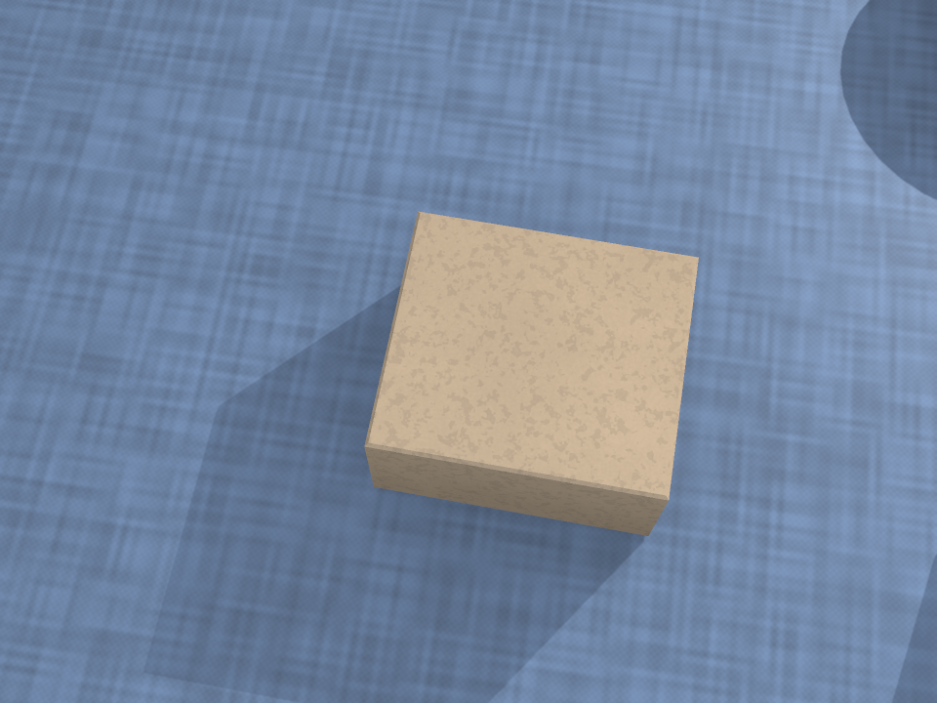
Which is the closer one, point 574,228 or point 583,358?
point 583,358

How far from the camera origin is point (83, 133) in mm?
347

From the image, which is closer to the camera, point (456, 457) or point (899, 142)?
point (456, 457)

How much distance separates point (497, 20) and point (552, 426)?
0.144 metres

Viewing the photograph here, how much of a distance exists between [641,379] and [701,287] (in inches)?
2.25

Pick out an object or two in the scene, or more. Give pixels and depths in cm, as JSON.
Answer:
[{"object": "box", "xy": [534, 374], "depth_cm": 28.3}]

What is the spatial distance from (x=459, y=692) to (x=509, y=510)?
0.149 feet

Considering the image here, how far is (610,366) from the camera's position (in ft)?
0.931

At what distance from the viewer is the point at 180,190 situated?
13.39 inches

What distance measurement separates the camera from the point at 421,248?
0.970ft

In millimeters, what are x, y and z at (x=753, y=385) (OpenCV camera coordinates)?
(74, 9, 319)

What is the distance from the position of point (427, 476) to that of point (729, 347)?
0.298ft

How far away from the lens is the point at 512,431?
0.911 feet

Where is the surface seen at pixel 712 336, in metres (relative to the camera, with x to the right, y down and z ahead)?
(0.065, -0.004, 0.324)

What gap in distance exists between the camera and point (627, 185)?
1.121 feet

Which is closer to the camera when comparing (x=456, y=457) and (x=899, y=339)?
(x=456, y=457)

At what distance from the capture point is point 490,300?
0.953ft

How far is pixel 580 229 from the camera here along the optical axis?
33.6cm
